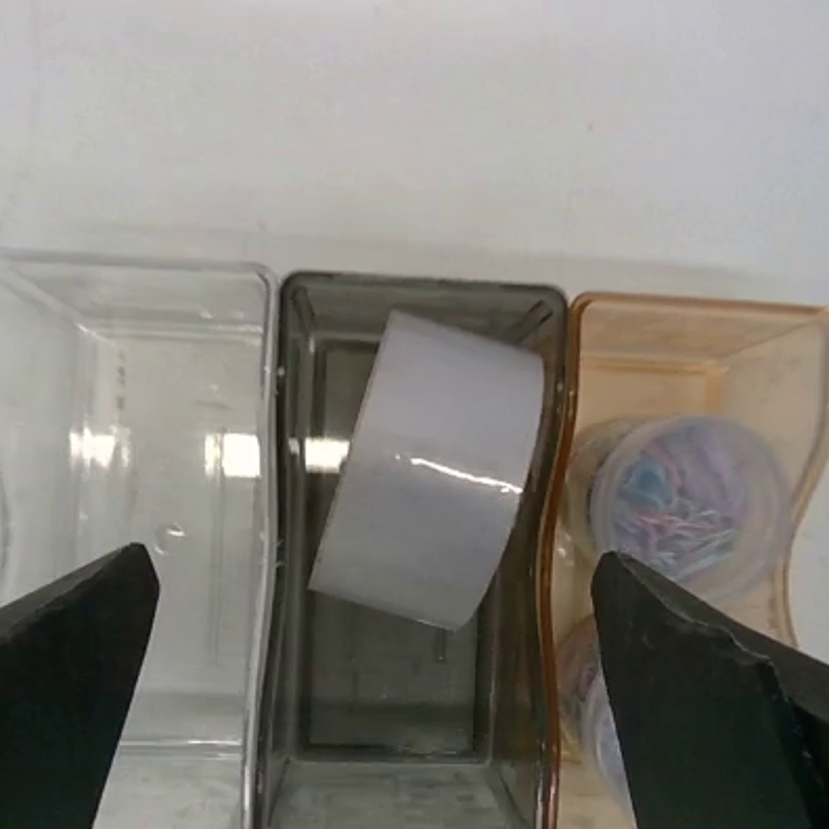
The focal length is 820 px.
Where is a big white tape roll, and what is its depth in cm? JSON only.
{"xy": [436, 465], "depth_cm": 20.4}
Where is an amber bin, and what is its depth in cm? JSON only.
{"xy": [650, 356], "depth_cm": 29.2}
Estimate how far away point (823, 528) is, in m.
0.301
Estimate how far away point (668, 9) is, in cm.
29.8
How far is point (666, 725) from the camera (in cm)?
11.1
